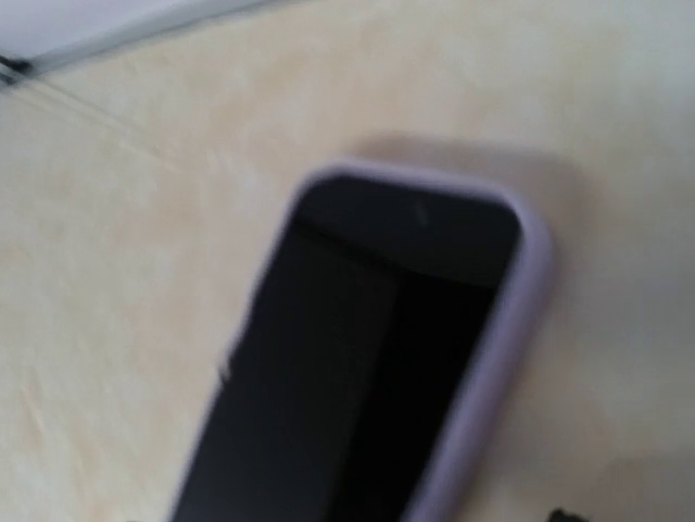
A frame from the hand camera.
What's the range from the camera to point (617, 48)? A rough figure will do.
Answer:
Roughly 12 cm.
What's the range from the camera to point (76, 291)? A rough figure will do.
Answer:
Roughly 25 cm.
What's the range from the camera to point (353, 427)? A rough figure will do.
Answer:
Roughly 12 cm.
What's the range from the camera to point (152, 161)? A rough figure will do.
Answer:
Roughly 24 cm.
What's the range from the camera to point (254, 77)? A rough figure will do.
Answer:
Roughly 21 cm.
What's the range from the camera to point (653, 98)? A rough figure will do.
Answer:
Roughly 11 cm.
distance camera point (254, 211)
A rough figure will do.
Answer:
Roughly 18 cm.
